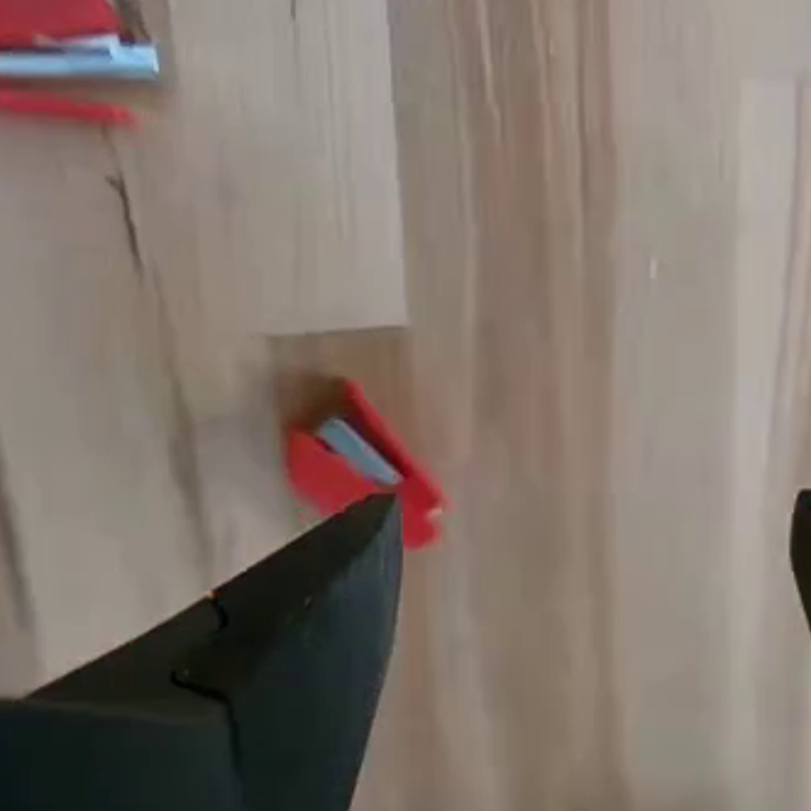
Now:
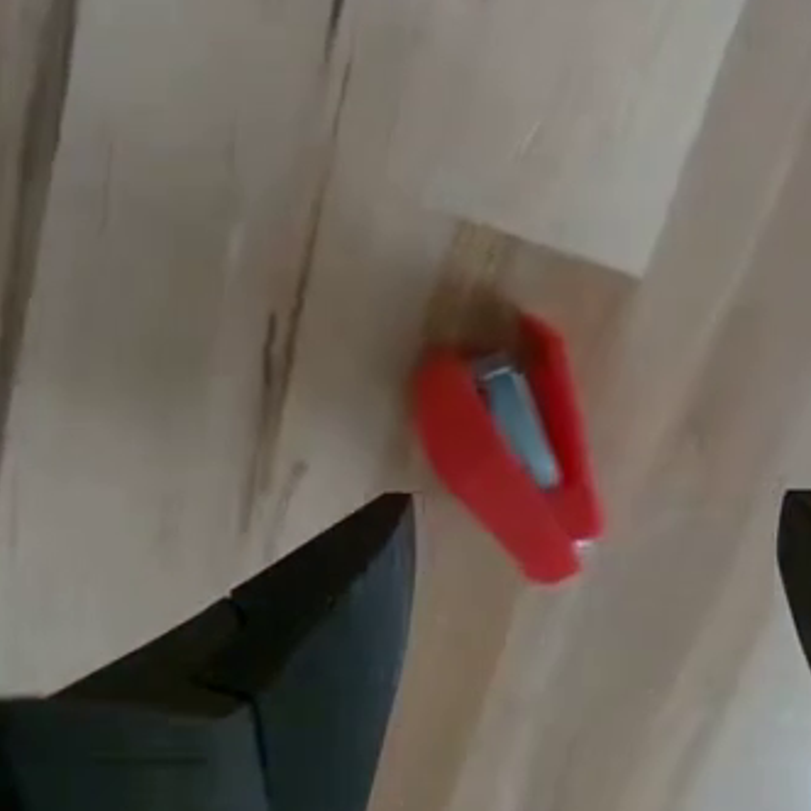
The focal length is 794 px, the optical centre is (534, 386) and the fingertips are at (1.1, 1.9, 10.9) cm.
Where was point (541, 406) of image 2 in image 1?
[367, 437]
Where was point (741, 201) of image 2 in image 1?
[450, 249]
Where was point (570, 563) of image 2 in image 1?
[430, 529]
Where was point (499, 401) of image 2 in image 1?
[338, 445]
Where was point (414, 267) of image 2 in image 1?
[255, 380]
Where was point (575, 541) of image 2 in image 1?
[427, 513]
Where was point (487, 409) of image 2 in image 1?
[334, 453]
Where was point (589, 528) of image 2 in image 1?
[434, 503]
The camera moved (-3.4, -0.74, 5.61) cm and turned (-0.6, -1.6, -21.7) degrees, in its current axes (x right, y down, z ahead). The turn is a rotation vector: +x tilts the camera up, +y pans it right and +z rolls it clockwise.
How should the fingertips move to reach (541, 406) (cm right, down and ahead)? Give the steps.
Same point in image 1: (367, 437)
Lens distortion: small
Corrected for the turn = (367, 437) rotated by (0.6, 1.6, 21.7) degrees = (384, 368)
Disparity in x = 384 - 541 = -157 px
Pixels from centre = 384 - 534 = -150 px
Depth = (focal length * move right - pixels from centre * move ahead) / disparity = (794 * (-3.4) - (-150) * 5.61) / (-157) = (-2699.6 - (-841.5)) / (-157) = -1858.1 / (-157) = 11.8 cm
Right of the camera = (x - centre x) * depth / focal length = (541 - 534) * 11.8 / 794 = 0.1 cm
Down from the camera = (y - centre y) * depth / focal length = (406 - 386) * 11.8 / 794 = 0.3 cm
Offset = (right, down, depth) - fingertips = (0.1, 0.3, 11.8) - (1.1, 1.9, 10.9) = (-1.0, -1.6, 0.9) cm
Between the fingers? maybe
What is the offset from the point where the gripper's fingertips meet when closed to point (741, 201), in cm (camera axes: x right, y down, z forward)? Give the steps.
Same point in image 1: (450, 249)
Lens distortion: small
Corrected for the turn = (450, 249) rotated by (0.6, 1.6, 21.7) degrees = (530, 224)
Disparity in x = 530 - 741 = -211 px
Pixels from centre = 530 - 534 = -4 px
Depth = (focal length * move right - pixels from centre * move ahead) / disparity = (794 * (-3.4) - (-4) * 5.61) / (-211) = (-2699.6 - (-22.44)) / (-211) = -2677.16 / (-211) = 12.7 cm
Right of the camera = (x - centre x) * depth / focal length = (741 - 534) * 12.7 / 794 = 3.3 cm
Down from the camera = (y - centre y) * depth / focal length = (201 - 386) * 12.7 / 794 = -3.0 cm
Offset = (right, down, depth) - fingertips = (3.3, -3.0, 12.7) - (1.1, 1.9, 10.9) = (2.2, -4.9, 1.8) cm
Between the fingers? no
